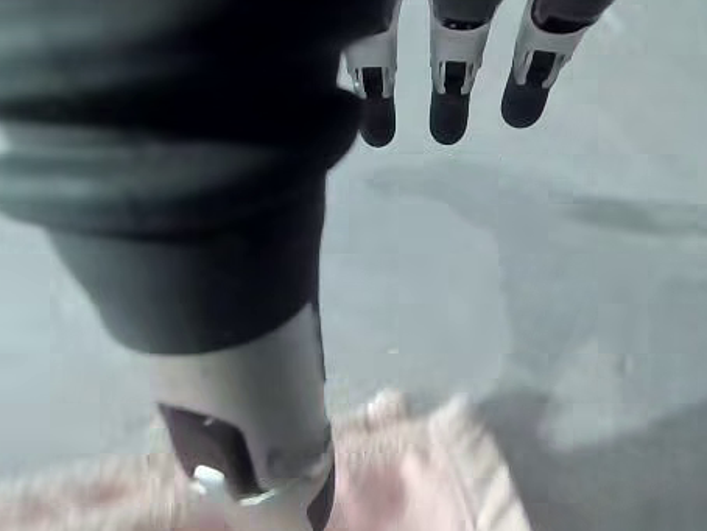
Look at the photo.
How far away does pixel (312, 502) sit from the point where this was shot?
(1) 2.9 centimetres
(2) 5.2 centimetres
(3) 9.1 centimetres
(4) 16.2 centimetres
3
How far away does pixel (453, 164) sit from the point where this was shot?
(1) 2.3 centimetres
(2) 4.8 centimetres
(3) 10.3 centimetres
(4) 22.0 centimetres
4
How far away does pixel (386, 204) sit from the point where this was shot?
(1) 20.8 centimetres
(2) 7.5 centimetres
(3) 12.5 centimetres
1
How far away does pixel (231, 514) sit from the point where this was shot?
(1) 4.3 centimetres
(2) 8.5 centimetres
(3) 33.7 centimetres
(4) 16.9 centimetres
2
How far away does pixel (407, 256) sit from the point where this was shot?
(1) 88.6 centimetres
(2) 43.0 centimetres
(3) 20.9 centimetres
3
How far away does pixel (438, 491) sit from the point where this was shot?
(1) 68.7 centimetres
(2) 17.1 centimetres
(3) 138.0 centimetres
(4) 34.2 centimetres
2
Can you tell how far pixel (72, 341) is from the camera?
(1) 8.3 centimetres
(2) 16.9 centimetres
(3) 2.0 centimetres
(4) 4.0 centimetres
2
how far away is pixel (438, 491) from pixel (231, 514)
(1) 5.0 centimetres
(2) 10.7 centimetres
(3) 23.0 centimetres
(4) 2.3 centimetres
2
